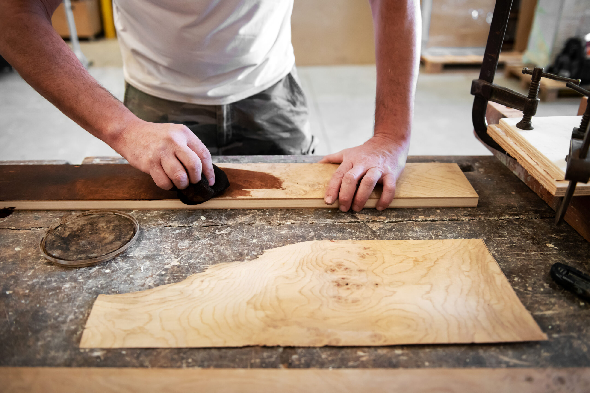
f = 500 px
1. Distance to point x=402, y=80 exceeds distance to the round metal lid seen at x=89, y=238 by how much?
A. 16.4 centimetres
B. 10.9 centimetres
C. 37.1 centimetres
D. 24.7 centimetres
A
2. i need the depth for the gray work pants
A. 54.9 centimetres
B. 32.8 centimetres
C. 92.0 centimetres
C
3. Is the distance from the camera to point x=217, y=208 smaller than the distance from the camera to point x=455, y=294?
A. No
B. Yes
A
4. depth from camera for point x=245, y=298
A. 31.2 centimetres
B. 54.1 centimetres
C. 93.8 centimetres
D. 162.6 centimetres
B
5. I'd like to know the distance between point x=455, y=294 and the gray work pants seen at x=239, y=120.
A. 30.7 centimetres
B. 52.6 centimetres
B
